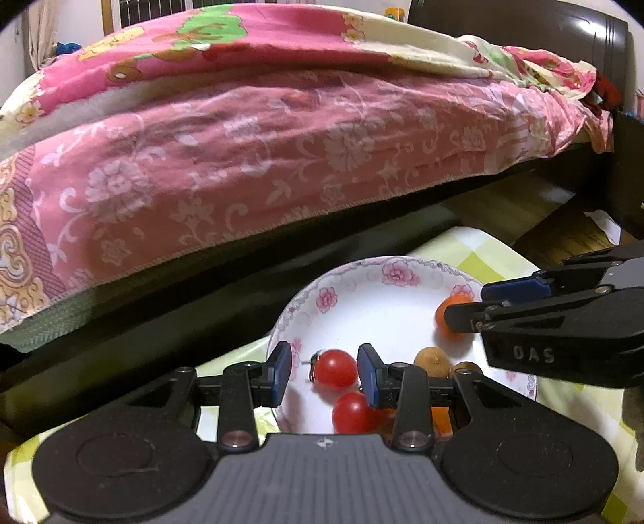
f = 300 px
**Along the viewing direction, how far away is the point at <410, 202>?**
Looks like 26.1 cm.

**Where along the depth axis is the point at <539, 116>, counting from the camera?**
It's about 31.6 cm away.

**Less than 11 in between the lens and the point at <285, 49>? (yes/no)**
yes

